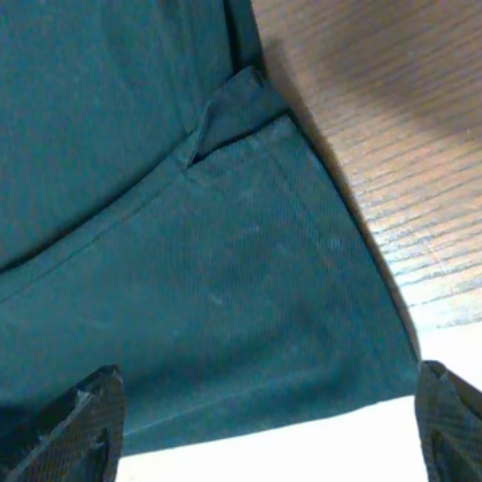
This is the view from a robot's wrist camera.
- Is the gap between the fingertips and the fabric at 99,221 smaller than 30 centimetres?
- yes
